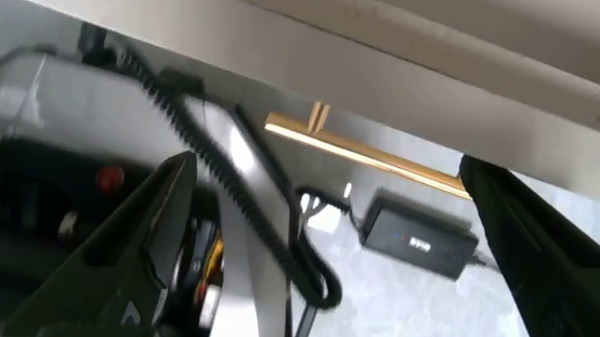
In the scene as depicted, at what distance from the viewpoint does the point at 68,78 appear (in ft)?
1.350

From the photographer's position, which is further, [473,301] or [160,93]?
[473,301]

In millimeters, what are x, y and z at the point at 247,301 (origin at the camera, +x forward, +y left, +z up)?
(459, 68, -173)

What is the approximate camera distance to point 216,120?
419 mm

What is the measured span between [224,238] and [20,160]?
0.272 m

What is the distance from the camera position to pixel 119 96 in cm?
41.7

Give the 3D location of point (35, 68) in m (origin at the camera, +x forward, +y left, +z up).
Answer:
(0.405, 0.302, 0.114)

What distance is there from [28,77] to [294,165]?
41.9 cm

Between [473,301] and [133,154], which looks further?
[473,301]

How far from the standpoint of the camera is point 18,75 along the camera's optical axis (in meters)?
0.401

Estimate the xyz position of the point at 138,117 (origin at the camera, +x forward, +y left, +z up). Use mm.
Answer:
(424, 193, 61)

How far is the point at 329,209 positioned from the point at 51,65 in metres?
0.508

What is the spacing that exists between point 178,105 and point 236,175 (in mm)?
102

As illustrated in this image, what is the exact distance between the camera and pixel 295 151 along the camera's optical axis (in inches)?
26.49

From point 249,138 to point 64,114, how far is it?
0.733 ft

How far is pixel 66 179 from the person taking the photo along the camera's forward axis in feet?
1.471

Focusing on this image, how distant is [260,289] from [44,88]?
1.173 feet

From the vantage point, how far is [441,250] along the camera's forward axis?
71.4cm

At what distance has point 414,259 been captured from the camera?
2.397ft

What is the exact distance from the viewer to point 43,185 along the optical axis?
449 mm

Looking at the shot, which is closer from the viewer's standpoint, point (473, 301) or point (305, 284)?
point (305, 284)
